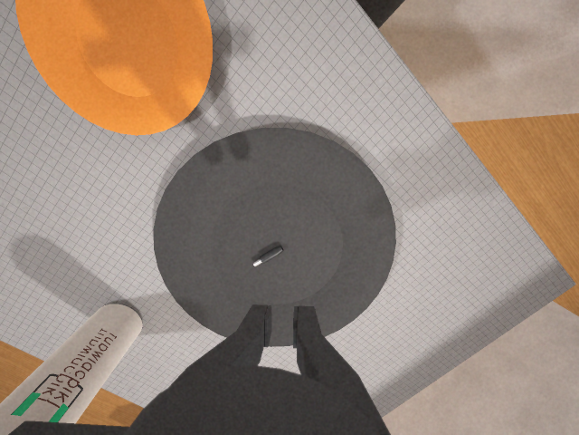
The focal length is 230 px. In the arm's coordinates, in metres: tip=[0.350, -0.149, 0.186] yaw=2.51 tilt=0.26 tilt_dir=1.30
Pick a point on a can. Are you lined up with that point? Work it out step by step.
Can: at (73, 371)
Where the gripper would land: (281, 232)
Gap right in the image ≈ -0.176 m
Gap up in the image ≈ -0.089 m
Image right, in the arm's axes = (cos(yaw), sin(yaw)) = (cos(2.51), sin(2.51)) = (-0.807, 0.590)
Image up, in the arm's axes = (-sin(yaw), cos(yaw)) = (-0.590, -0.807)
Move = gap right × image right + gap up × image up = -0.176 × (-0.807, 0.590) + (-0.089) × (-0.590, -0.807) = (0.195, -0.032) m
Goal = tip + move = (0.350, -0.149) + (0.195, -0.032) = (0.545, -0.181) m
Length of the move = √(0.195² + (-0.032)²) = 0.198 m
Lined up (within 0.02 m)? 0.198 ≥ 0.02, so no
